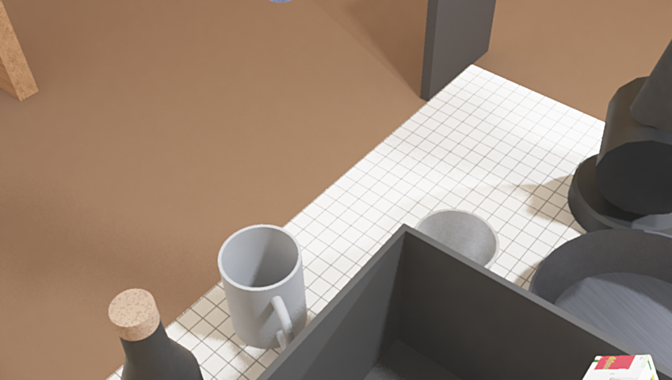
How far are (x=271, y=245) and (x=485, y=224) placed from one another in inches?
8.46

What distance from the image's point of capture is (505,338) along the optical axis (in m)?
0.586

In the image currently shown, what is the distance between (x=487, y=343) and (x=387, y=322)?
9.6cm

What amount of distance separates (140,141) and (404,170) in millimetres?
1482

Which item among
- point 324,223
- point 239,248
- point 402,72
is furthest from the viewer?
point 402,72

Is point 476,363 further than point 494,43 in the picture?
No

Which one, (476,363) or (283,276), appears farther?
(283,276)

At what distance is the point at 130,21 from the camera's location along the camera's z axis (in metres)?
2.644

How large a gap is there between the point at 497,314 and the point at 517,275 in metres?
0.197

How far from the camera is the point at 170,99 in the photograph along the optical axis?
231.9 centimetres

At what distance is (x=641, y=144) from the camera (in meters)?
0.688

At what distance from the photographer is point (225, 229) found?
192.5 cm

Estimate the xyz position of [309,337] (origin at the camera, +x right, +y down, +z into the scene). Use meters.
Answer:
(-0.020, 0.109, 0.521)

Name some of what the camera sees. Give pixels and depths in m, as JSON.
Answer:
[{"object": "mug", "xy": [264, 267], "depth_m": 0.730}]

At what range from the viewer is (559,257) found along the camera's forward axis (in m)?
0.728

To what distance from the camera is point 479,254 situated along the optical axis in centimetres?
72.6

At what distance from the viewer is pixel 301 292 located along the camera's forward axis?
67.9 cm

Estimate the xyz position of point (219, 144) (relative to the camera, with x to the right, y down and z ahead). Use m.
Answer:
(-0.356, -0.140, 2.162)
